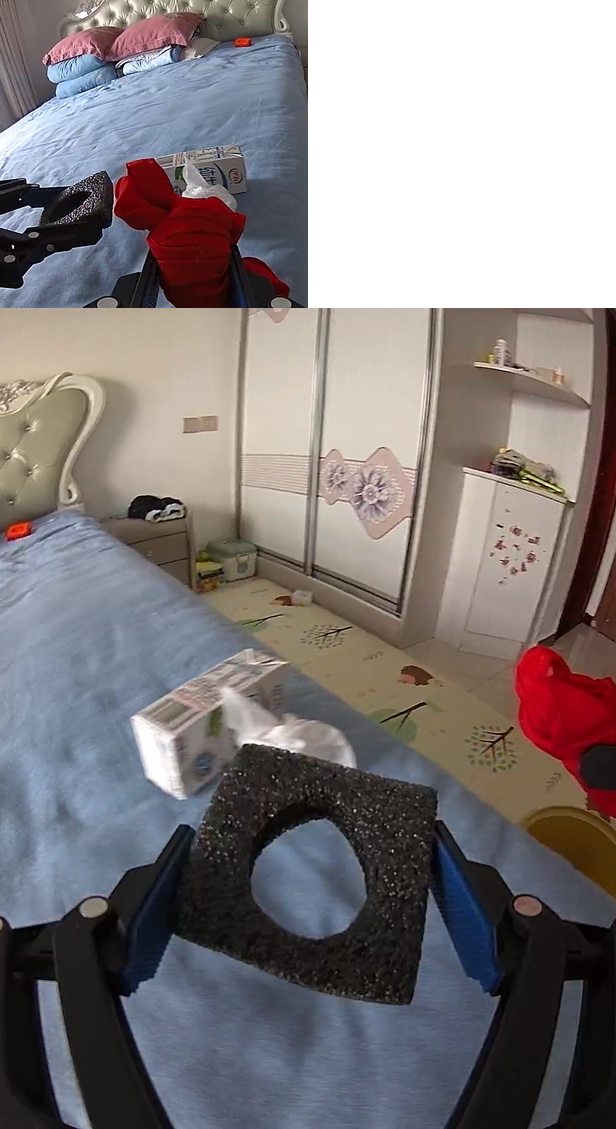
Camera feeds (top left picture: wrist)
Query: Is the point at x=269, y=297 nearer the camera than the tissue at x=205, y=187 is? (yes/no)
Result: yes
Query: Can you tell how far the point at x=50, y=216 is from the camera, in metres? Roughly is fine. Reply in plain English.
Result: Depth: 0.21m.
Query: Give the depth of the point at x=119, y=233 relative to the camera. I need it in metres. Roughly is fine. Reply in plain English.
Result: Looks like 0.31m.
